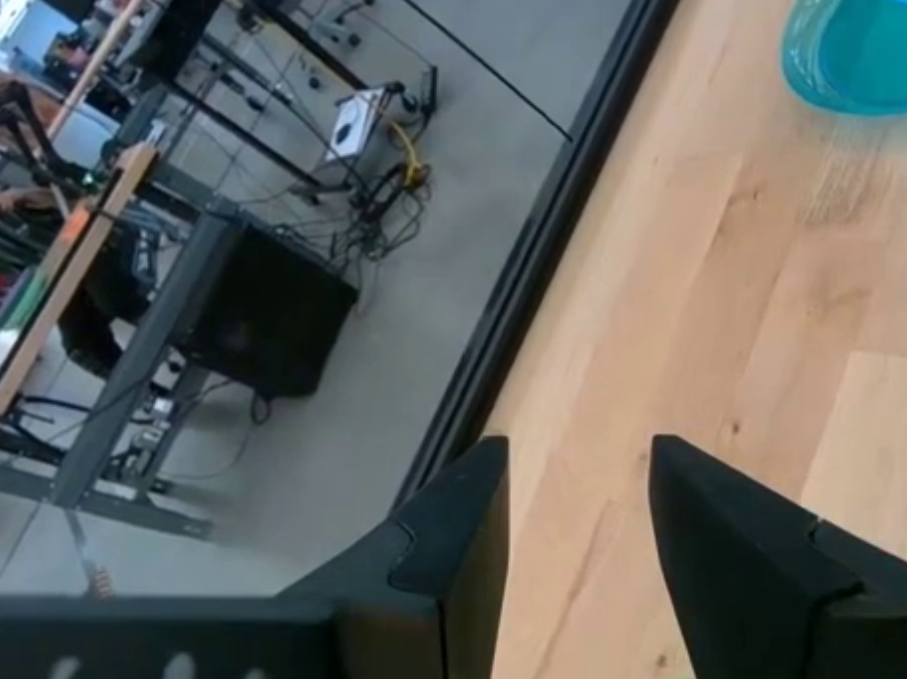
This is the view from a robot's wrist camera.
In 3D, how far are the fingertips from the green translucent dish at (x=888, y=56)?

34.6 cm

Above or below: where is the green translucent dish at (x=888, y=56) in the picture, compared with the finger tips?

above

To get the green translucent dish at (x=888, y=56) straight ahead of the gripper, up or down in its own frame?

up

